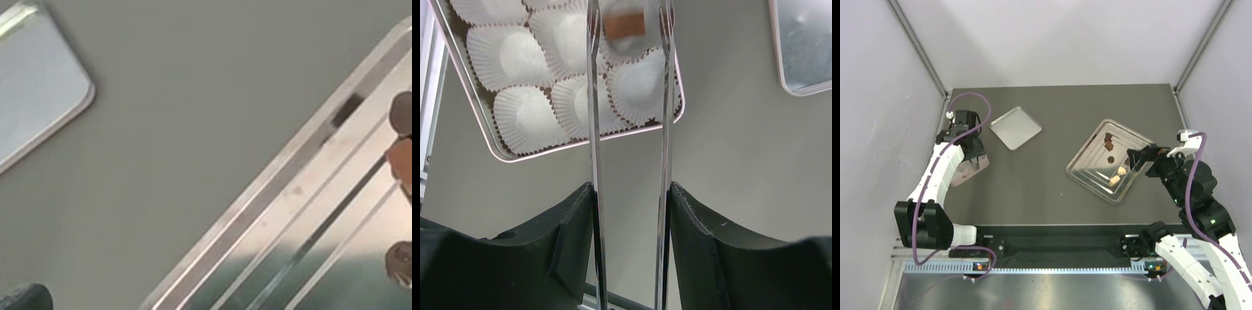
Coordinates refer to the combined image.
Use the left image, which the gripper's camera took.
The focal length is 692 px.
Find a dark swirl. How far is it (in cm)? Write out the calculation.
Pixel: (407, 263)
Edges: (407, 242), (407, 288)
Span in the image = 288 − 242 = 46 px
Physical span ≈ 3.0 cm
Depth = focal length × physical span / span in the image = 692 × 3.0 / 46 = 45.1 cm
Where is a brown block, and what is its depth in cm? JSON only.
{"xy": [411, 166], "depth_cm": 47.3}
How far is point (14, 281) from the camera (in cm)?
56.1
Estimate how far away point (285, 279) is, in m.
0.48
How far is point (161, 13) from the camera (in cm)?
65.4
